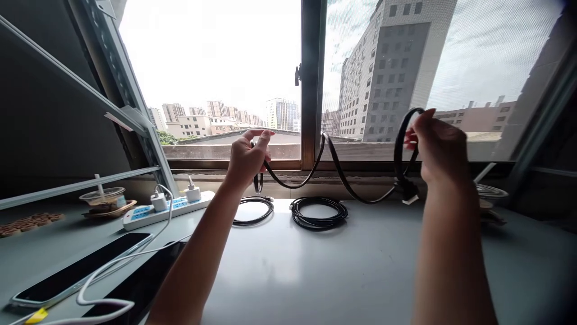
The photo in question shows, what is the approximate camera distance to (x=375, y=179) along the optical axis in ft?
1.750

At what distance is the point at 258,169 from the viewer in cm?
19.4

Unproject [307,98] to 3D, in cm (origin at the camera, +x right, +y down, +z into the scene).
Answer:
(6.4, -27.3, 45.3)

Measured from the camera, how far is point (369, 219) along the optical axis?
395mm

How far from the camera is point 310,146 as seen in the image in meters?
0.509

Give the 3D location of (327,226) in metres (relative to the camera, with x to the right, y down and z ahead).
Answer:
(0.104, 0.220, 0.370)

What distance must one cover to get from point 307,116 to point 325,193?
1.221 ft

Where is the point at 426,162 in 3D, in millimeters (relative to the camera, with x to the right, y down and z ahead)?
(171, -1, 175)

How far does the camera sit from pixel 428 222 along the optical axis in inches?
6.88

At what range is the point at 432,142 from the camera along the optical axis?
0.552 ft

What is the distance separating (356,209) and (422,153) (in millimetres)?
323

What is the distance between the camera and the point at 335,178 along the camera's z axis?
21.00 inches

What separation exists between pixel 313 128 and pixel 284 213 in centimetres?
37.6

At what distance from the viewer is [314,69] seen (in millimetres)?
420

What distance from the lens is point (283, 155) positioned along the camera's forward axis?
1.939 feet
